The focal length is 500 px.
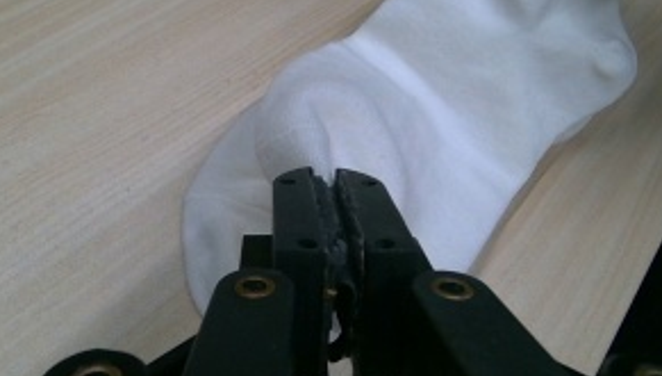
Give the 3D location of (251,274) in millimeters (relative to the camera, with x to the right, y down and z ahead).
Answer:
(-12, 13, 71)

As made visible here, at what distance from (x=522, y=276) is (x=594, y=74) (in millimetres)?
83

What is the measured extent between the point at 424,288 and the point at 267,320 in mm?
22

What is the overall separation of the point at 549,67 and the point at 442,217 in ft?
0.267

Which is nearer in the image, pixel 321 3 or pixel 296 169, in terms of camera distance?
pixel 296 169

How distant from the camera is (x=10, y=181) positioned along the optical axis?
135 mm

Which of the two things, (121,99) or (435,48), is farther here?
(435,48)

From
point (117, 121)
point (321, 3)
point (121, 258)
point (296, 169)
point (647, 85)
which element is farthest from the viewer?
point (647, 85)

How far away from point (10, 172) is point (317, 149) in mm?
99

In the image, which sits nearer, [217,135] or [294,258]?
[294,258]

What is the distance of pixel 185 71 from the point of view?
0.172 meters

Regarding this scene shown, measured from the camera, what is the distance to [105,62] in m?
0.165

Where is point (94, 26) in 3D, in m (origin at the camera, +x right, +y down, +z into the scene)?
(-0.086, -0.059, 0.171)

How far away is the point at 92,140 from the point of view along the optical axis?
0.149 metres

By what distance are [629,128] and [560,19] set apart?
0.224 feet

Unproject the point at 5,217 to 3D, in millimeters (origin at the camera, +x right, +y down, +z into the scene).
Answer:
(-92, 8, 130)

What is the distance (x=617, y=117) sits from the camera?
22.7cm

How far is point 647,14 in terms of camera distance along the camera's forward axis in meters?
0.277

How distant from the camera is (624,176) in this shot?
210mm

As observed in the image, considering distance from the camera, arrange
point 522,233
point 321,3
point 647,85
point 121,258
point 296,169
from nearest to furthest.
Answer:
point 296,169 → point 121,258 → point 522,233 → point 321,3 → point 647,85

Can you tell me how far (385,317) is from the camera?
0.247ft

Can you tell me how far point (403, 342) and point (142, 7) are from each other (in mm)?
163

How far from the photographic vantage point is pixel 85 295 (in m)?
0.127
